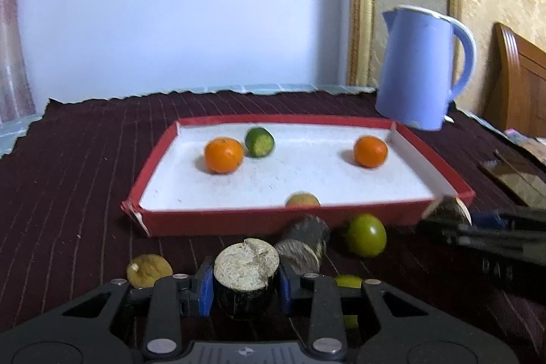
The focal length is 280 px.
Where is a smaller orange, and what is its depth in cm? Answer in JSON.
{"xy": [224, 154], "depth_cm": 28.5}
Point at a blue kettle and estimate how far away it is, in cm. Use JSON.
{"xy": [416, 91], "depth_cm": 41.6}
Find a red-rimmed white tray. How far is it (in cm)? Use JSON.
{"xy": [175, 197], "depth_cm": 26.5}
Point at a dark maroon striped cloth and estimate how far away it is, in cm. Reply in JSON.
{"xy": [45, 232], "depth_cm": 21.9}
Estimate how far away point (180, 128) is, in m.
0.346
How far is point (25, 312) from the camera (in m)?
0.147
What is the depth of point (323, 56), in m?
0.811
